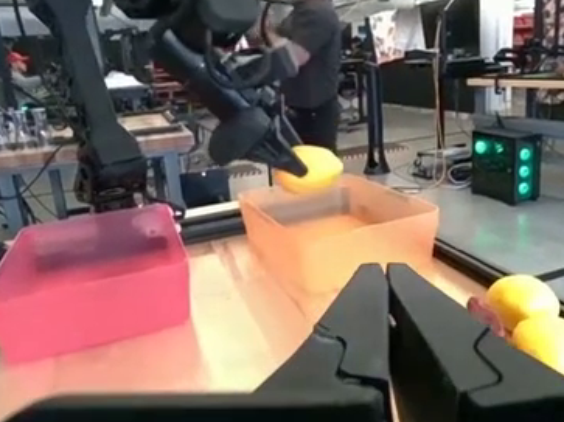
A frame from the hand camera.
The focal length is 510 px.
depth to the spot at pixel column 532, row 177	3.21m.
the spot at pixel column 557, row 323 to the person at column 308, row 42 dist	1.92m.
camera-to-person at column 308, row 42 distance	2.11m.
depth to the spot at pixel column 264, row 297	0.56m.
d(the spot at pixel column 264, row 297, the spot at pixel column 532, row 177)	3.15m.
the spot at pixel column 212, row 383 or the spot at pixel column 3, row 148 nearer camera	The spot at pixel column 212, row 383.
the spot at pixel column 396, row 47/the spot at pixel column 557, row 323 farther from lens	The spot at pixel column 396, row 47.
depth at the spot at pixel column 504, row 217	3.04m.
